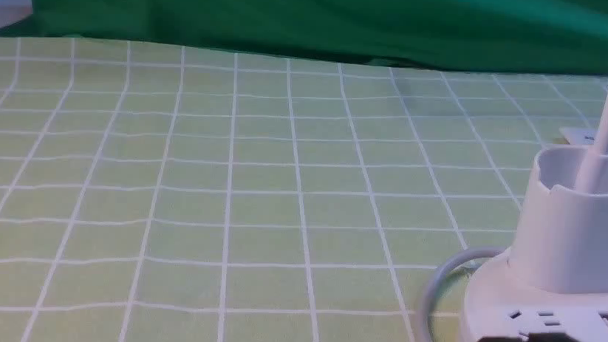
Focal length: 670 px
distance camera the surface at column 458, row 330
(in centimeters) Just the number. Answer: 33.1
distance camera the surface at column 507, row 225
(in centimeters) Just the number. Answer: 43.4
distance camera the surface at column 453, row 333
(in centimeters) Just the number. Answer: 34.5
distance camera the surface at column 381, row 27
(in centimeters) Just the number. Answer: 63.9
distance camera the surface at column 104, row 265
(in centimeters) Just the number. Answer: 38.2
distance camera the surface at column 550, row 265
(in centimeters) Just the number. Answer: 32.0
